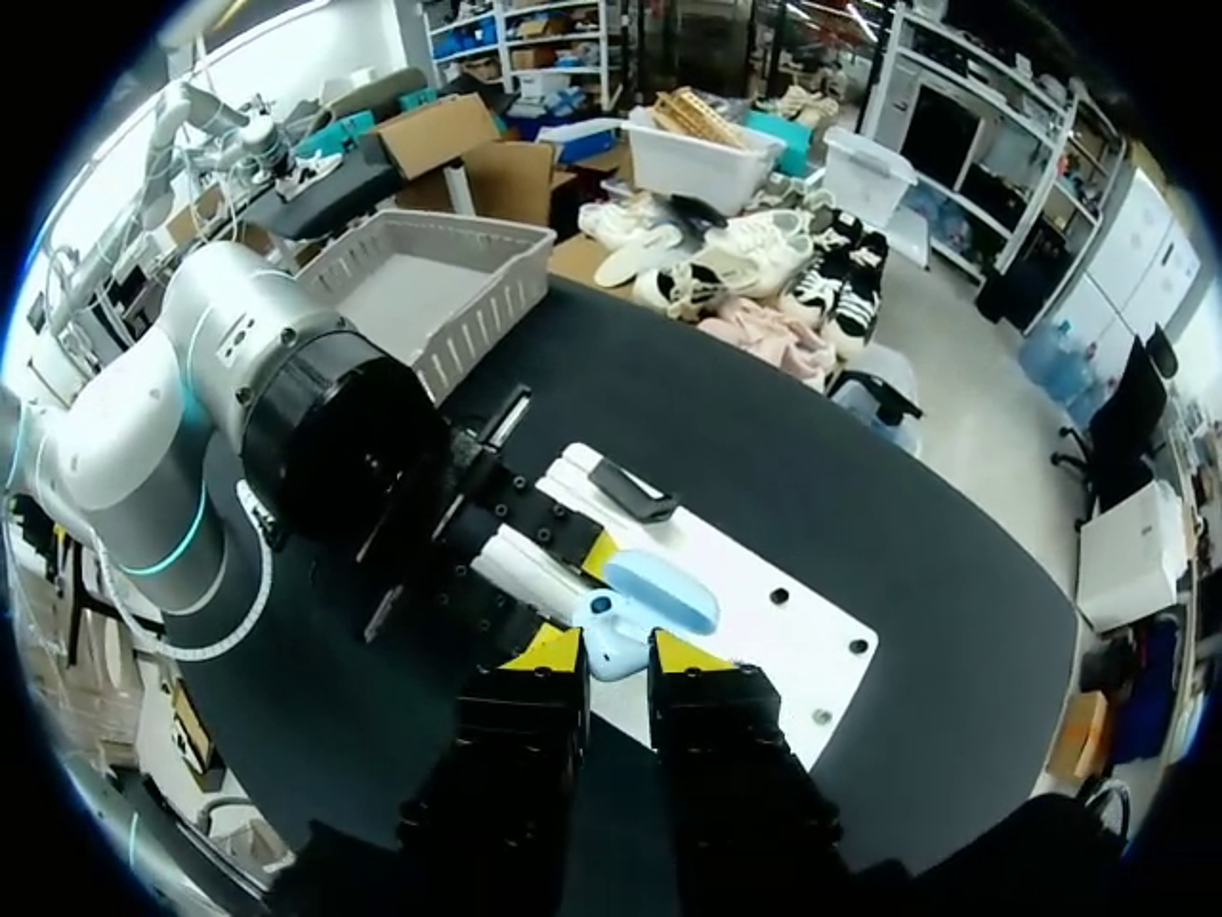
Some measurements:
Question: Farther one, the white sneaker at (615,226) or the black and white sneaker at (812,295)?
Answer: Out of the white sneaker at (615,226) and the black and white sneaker at (812,295), the one further from the camera is the white sneaker.

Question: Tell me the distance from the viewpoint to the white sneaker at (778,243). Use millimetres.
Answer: From where the picture was taken, the white sneaker at (778,243) is about 730mm away.

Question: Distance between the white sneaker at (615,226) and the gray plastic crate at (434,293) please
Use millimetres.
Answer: Going straight from the white sneaker at (615,226) to the gray plastic crate at (434,293) covers 558mm.

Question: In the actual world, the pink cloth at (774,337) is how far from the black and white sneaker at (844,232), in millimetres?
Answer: The pink cloth at (774,337) and the black and white sneaker at (844,232) sit about 575mm from each other.

